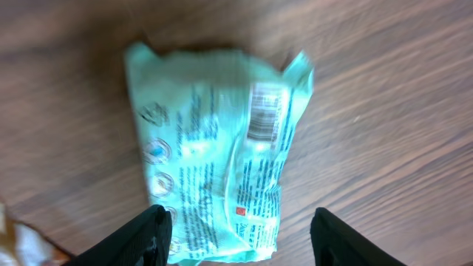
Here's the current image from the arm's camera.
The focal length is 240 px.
Advance the TCP 0.5 in along its approach direction: would it remain short of the teal packet? Yes or no?
Answer: Yes.
Compute the distance along the gripper's forward axis from the finger tips to the black barcode.
Answer: About 1.0 in.
Operator question: how far should I jog the arm left/right and up/down to center on the teal packet?
Answer: Left by 0.3 in / up by 1.5 in.
up or down in the cam view to aim at the black barcode
Answer: Up.
If you want to line up with the black barcode, is it a left or a right move?
Answer: Right.
